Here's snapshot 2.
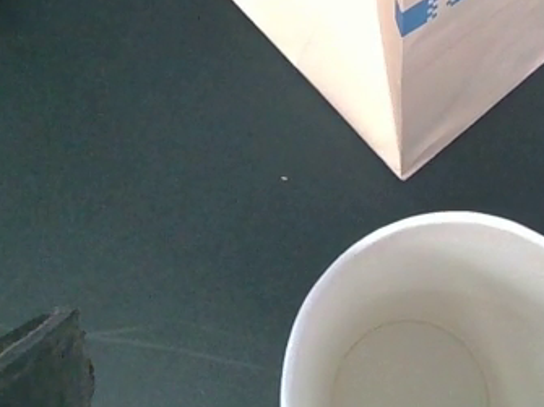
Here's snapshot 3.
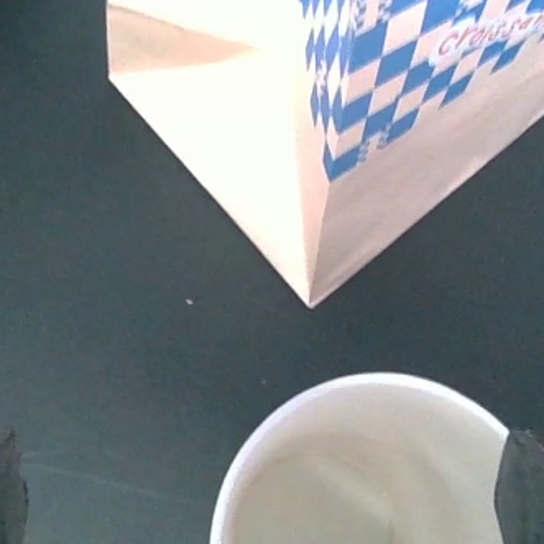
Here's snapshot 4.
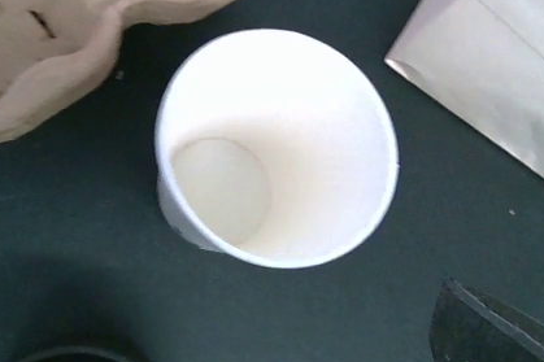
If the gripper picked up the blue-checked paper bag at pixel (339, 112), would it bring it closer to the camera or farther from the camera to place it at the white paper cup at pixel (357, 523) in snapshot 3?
farther
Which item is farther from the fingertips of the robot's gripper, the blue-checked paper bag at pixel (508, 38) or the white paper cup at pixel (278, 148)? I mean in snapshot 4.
blue-checked paper bag
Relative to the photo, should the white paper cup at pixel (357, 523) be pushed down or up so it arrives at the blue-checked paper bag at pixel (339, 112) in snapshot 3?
up
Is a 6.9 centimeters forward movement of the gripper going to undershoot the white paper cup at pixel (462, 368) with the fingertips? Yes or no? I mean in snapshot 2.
yes
